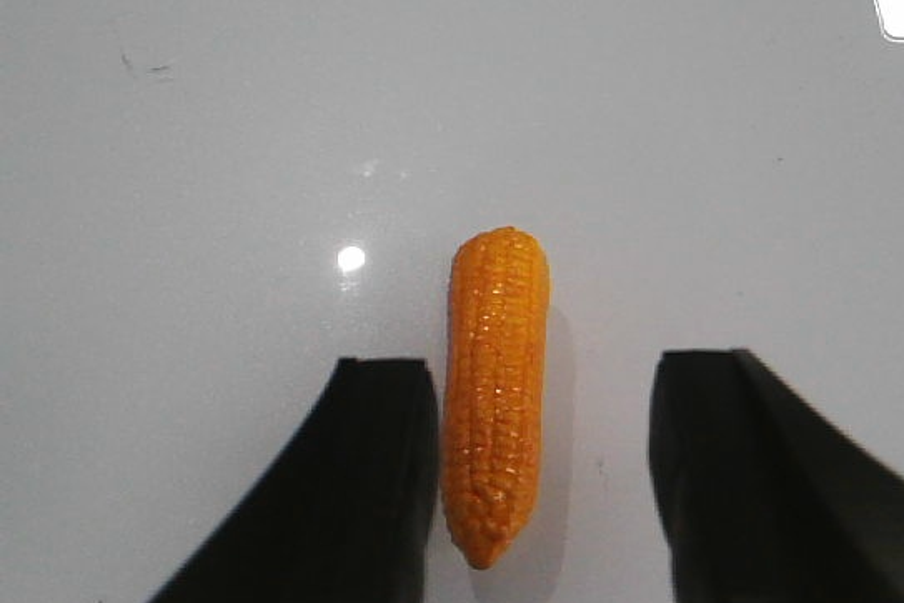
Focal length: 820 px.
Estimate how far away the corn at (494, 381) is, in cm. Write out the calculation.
True span ≈ 13.5 cm
Edge pixels: (484, 567), (503, 228)
Apparent span = √((503 − 484)² + (567 − 228)²) = 340 px
Distance = focal length × true span ÷ apparent span = 820 × 13.5 ÷ 340 = 32.6 cm
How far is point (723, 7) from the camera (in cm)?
49.8
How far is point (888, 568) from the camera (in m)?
0.066
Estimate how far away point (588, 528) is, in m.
0.331
